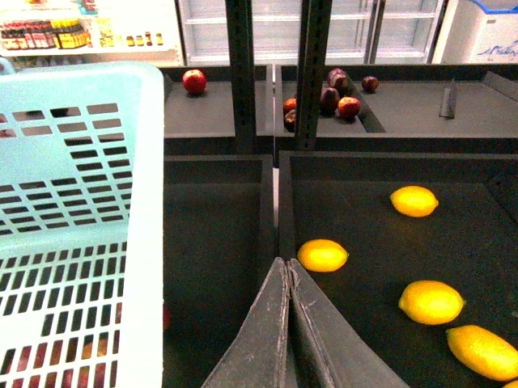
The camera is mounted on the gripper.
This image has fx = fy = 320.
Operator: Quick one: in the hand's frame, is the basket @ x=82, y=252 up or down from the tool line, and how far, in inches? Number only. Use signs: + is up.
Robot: -6.8
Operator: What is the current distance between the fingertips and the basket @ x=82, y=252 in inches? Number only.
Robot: 13.7
